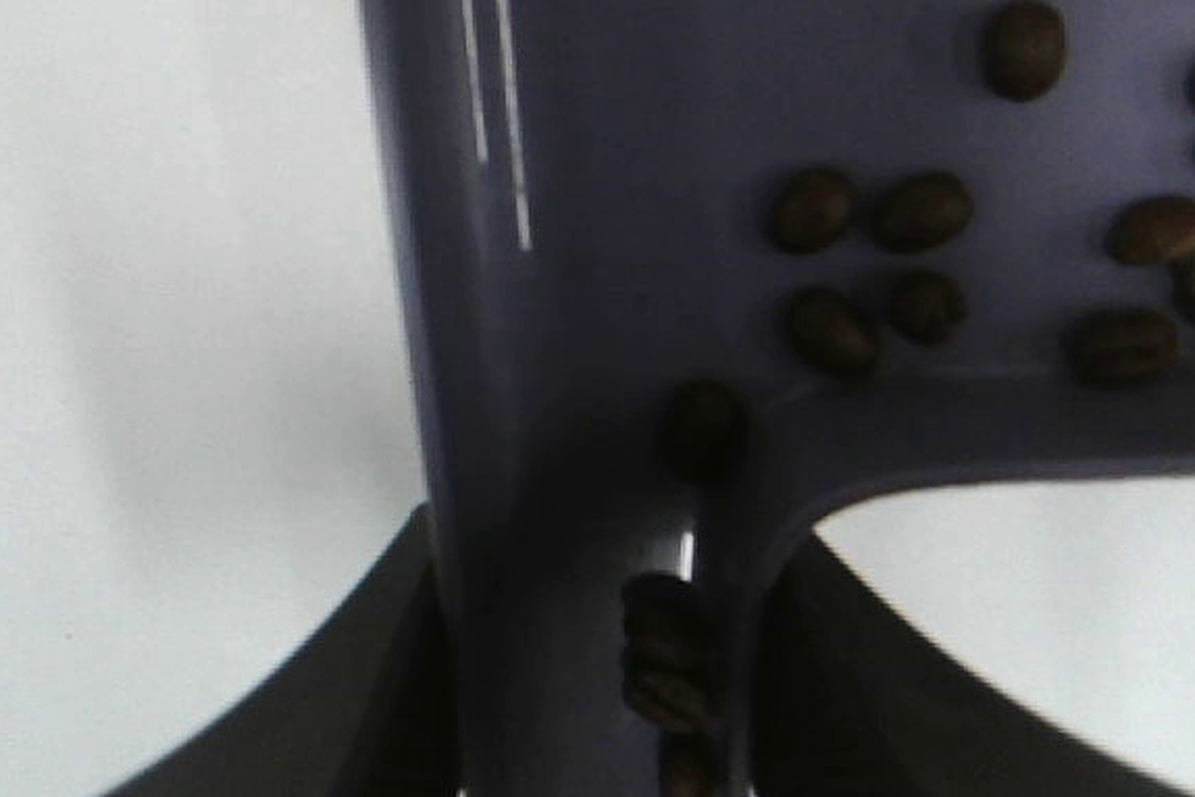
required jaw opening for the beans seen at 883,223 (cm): 1.1
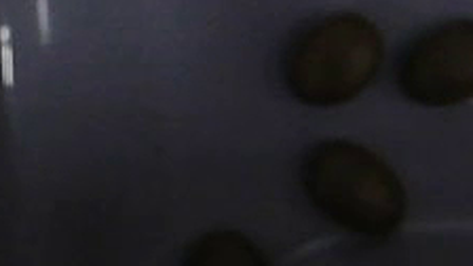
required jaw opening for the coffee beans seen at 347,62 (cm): 1.1
